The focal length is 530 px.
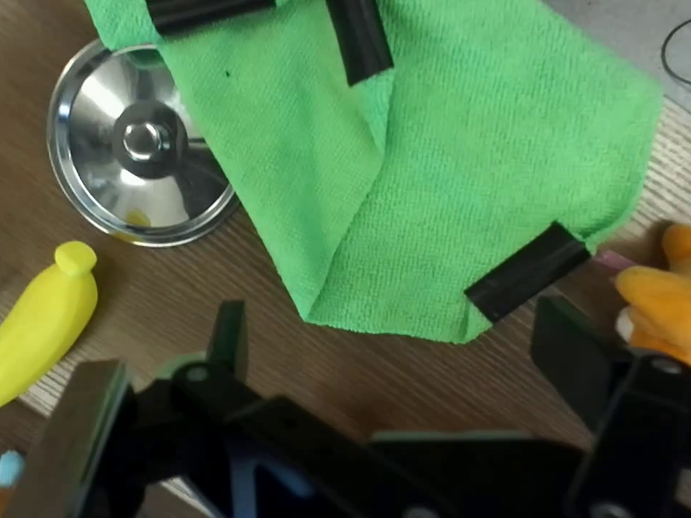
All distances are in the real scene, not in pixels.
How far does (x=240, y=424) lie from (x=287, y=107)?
0.564 feet

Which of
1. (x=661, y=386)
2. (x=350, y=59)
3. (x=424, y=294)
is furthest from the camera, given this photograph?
(x=424, y=294)

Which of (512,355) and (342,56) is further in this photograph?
(512,355)

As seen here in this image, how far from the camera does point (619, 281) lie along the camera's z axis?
0.689 feet

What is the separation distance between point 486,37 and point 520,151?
0.05 meters

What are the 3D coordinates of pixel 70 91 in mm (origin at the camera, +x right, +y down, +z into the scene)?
(-129, -79, 238)

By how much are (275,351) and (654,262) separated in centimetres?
17.4

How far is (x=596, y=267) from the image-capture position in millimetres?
243

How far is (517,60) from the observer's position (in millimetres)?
225

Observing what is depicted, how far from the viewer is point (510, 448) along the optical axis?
0.315 ft

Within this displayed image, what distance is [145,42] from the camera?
0.23 meters

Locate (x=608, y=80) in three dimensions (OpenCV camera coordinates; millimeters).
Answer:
(106, -72, 224)

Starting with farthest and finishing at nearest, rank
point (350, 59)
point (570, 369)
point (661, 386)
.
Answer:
point (350, 59), point (570, 369), point (661, 386)

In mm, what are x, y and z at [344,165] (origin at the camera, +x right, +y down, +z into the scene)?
(-1, -41, 235)

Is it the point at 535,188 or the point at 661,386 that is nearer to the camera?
the point at 661,386

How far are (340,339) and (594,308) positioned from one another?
4.52 inches

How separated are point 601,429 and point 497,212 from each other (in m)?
0.15

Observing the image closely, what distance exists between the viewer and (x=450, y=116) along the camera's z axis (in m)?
0.23

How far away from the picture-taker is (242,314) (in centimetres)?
14.4

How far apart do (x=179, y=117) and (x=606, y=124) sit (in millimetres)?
184

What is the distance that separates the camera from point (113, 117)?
240mm

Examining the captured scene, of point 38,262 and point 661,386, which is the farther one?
point 38,262

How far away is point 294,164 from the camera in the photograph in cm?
23.5
